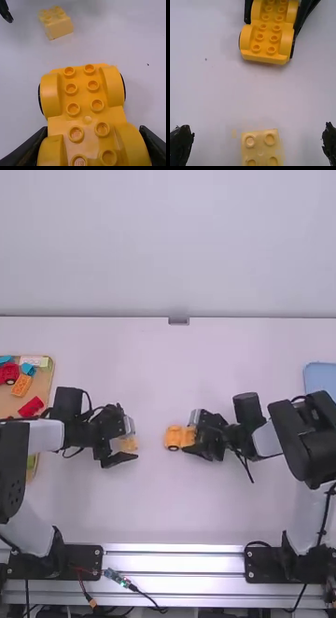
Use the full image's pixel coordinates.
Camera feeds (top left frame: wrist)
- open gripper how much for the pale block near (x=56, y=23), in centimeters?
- My estimate is 3.2cm.
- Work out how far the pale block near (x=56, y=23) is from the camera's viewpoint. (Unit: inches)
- Somewhere near 6.2in.
